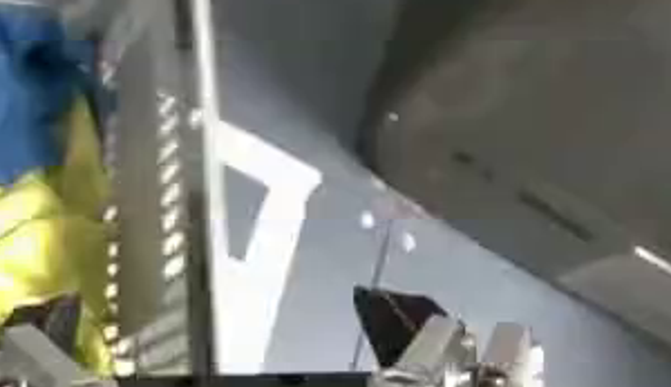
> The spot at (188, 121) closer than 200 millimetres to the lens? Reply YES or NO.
NO
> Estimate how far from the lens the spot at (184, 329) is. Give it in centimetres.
45.8 centimetres
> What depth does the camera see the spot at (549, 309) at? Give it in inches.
33.3 inches
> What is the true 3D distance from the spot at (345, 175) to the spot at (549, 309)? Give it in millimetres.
259 millimetres
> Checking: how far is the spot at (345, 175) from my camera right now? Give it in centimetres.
78.2 centimetres
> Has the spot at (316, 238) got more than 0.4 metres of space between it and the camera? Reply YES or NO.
YES
